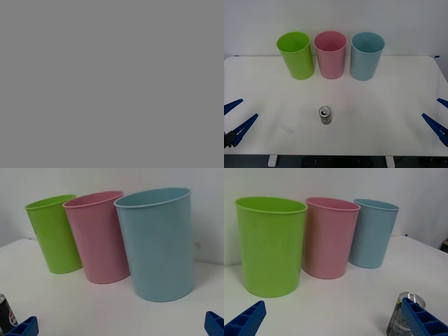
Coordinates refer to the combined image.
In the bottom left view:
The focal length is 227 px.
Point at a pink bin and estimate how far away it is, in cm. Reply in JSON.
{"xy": [98, 238], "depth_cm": 56.6}
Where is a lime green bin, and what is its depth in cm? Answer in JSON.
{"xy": [55, 235], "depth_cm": 67.5}
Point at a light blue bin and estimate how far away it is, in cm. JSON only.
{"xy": [160, 244], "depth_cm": 44.3}
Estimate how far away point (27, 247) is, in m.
1.06
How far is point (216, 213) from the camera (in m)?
0.55
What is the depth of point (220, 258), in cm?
59.5
